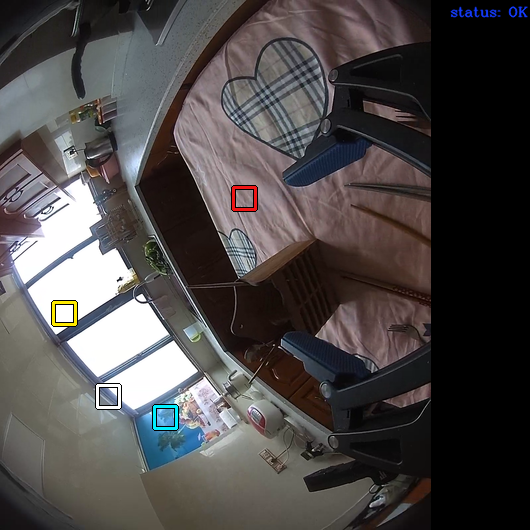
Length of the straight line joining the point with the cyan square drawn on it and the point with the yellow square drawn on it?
Around 161 centimeters.

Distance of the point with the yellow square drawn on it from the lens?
Around 153 centimeters.

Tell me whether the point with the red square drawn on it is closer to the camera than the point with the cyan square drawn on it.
Yes.

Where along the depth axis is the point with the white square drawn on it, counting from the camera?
Around 172 centimeters.

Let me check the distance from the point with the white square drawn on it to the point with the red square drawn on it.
Around 261 centimeters.

